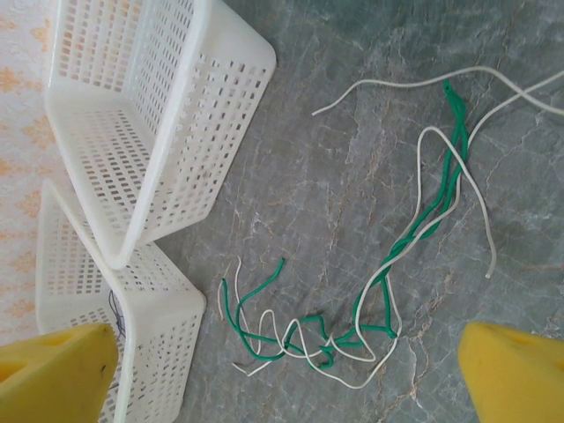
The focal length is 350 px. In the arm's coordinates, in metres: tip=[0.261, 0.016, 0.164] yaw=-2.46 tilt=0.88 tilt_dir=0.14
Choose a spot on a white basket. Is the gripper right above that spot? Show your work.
White basket: at (157, 83)
Where the gripper would land: (475, 261)
Error right in the image ≈ -0.380 m
Error up in the image ≈ 0.186 m
Image right, in the arm's axes = (cos(yaw), sin(yaw)) = (cos(-2.46), sin(-2.46)) = (-0.777, -0.630)
Image up, in the arm's axes = (-sin(yaw), cos(yaw)) = (0.630, -0.777)
Move = error right · image right + error up · image up = -0.380 · (-0.777, -0.630) + 0.186 · (0.630, -0.777) = (0.412, 0.095) m
Target = tip + move = (0.261, 0.016) + (0.412, 0.095) = (0.673, 0.111) m
Distance to move = √(0.412² + 0.095²) = 0.423 m
Lined up (within 0.02 m)? 0.423 ≥ 0.02, so no
